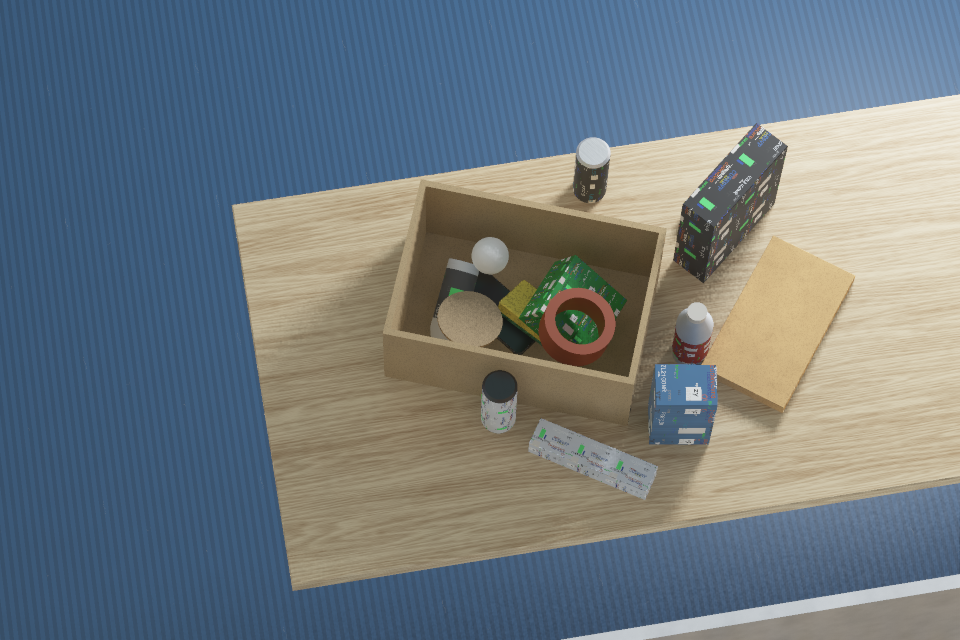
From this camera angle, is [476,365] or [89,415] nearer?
[476,365]

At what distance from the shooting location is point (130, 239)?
5.676m

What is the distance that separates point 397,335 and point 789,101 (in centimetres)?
144.5

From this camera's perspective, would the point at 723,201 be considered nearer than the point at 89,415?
Yes

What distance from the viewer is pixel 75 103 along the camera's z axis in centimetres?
578.3

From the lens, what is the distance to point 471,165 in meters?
5.744

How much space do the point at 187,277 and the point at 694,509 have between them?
1331 mm

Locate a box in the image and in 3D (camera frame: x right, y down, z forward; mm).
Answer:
(729, 202), at (374, -176, 4665)

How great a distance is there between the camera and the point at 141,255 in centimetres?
566.4

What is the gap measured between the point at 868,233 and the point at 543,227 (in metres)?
0.526

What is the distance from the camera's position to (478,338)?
4703 millimetres

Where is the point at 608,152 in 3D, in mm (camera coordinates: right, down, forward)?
(197, -257, 4779)

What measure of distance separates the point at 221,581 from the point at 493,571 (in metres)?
0.475

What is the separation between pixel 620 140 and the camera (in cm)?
576.8

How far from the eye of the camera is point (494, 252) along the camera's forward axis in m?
4.717

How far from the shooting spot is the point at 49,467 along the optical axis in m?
5.501

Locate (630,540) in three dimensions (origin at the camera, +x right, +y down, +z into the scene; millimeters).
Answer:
(264, 387, 5461)
